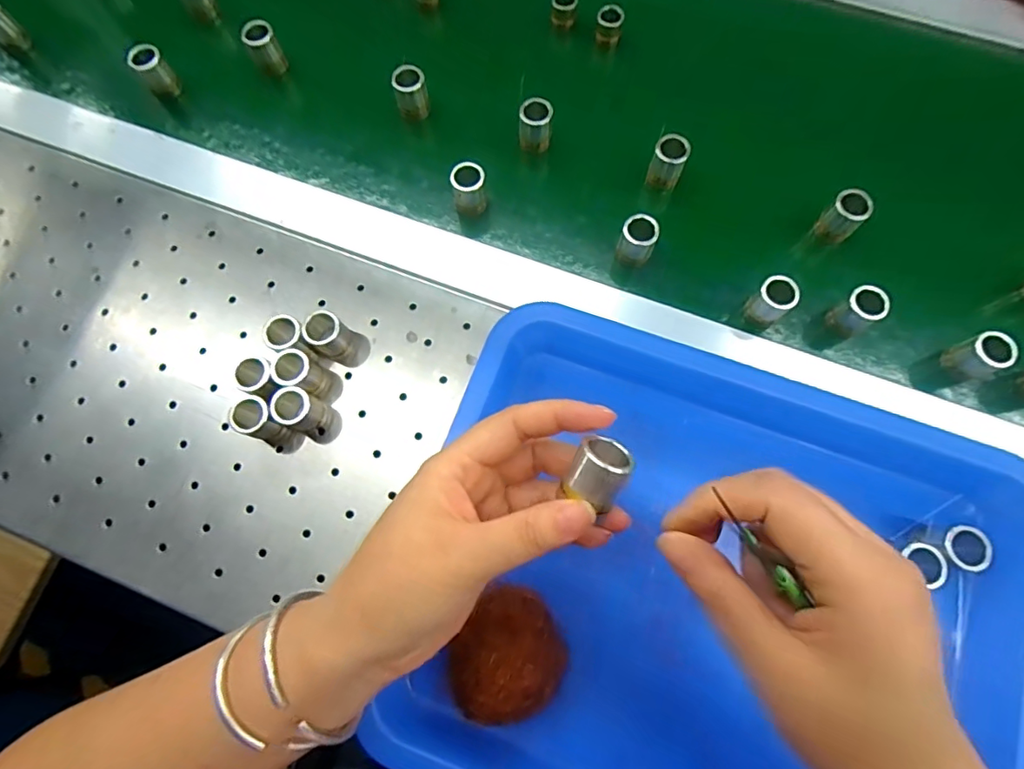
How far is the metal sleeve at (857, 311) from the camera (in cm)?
32.8
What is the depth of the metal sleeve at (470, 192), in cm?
35.9
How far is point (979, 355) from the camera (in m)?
0.31
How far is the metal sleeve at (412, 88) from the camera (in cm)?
38.7
